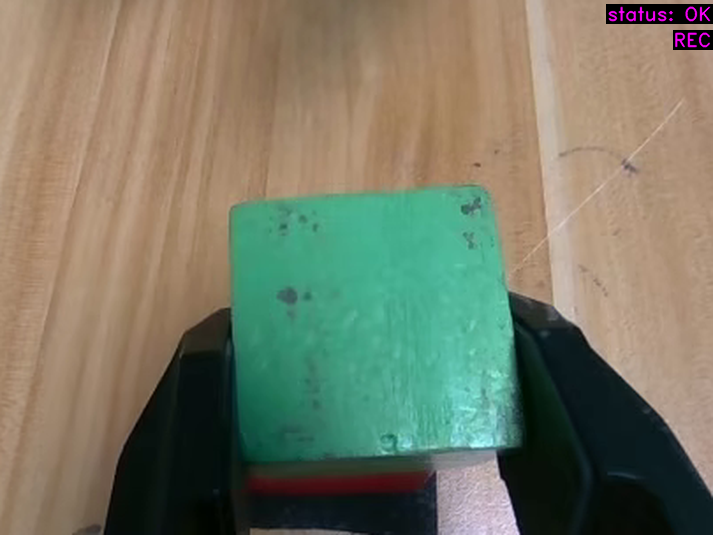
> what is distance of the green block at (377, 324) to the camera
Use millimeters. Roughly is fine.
about 100 millimetres
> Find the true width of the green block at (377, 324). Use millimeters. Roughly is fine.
about 40 millimetres
